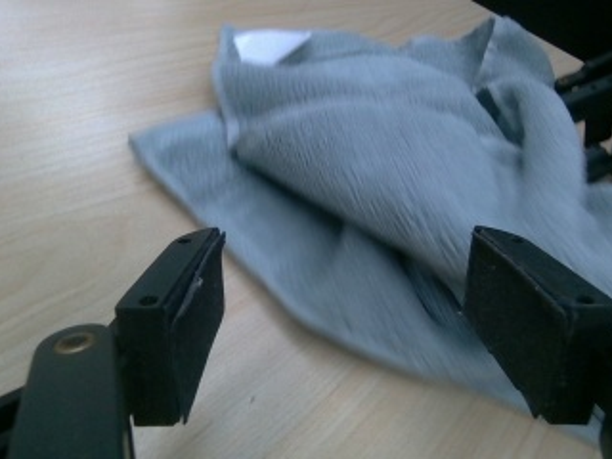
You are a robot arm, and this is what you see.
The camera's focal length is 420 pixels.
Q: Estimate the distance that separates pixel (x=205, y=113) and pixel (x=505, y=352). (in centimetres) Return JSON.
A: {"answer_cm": 20.5}
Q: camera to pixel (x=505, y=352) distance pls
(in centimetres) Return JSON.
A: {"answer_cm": 8.5}
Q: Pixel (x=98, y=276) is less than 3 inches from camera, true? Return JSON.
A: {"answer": false}
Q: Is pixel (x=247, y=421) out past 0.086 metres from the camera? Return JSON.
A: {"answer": true}
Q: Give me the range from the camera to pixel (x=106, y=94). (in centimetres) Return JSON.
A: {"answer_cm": 23.2}
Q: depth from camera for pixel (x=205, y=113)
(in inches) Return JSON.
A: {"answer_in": 9.4}
